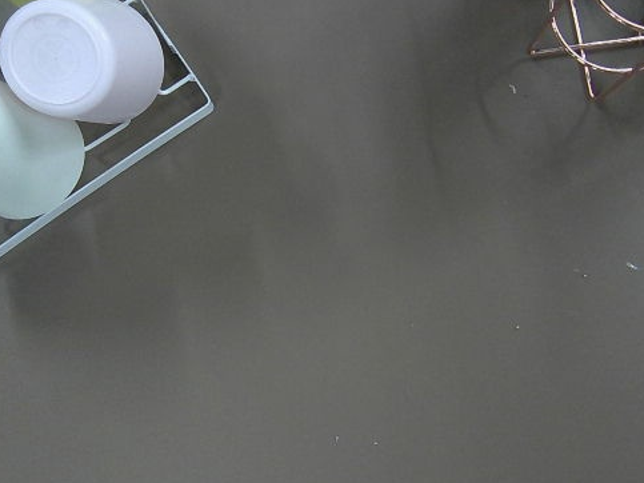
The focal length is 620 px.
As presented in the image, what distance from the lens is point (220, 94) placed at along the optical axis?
1.542 ft

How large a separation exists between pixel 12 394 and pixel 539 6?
0.48 meters

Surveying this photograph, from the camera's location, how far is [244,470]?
0.43 m

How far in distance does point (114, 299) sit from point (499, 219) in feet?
0.94

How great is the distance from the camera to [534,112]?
1.516 ft

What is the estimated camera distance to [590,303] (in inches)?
17.46

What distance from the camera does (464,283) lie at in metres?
0.45

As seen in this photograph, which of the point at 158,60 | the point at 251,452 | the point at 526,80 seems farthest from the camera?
the point at 526,80

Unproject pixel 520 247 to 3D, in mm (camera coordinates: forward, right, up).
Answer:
(450, 144, -4)

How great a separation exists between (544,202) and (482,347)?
0.12 m

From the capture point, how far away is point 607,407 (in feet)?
1.43

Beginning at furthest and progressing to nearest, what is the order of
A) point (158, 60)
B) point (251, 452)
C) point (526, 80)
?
1. point (526, 80)
2. point (251, 452)
3. point (158, 60)

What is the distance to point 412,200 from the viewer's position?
1.496ft

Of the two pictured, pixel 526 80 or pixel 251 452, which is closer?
pixel 251 452

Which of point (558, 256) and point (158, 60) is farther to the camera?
point (558, 256)

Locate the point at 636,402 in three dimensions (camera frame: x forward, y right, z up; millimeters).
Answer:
(434, 221, -113)

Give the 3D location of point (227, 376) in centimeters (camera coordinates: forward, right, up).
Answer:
(44.3, -6.7, -9.6)

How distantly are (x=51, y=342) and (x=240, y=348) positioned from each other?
137 millimetres

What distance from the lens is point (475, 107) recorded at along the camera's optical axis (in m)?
0.46

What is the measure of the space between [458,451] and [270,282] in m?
0.18

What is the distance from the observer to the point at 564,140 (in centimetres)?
45.9

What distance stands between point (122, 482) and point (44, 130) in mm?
248
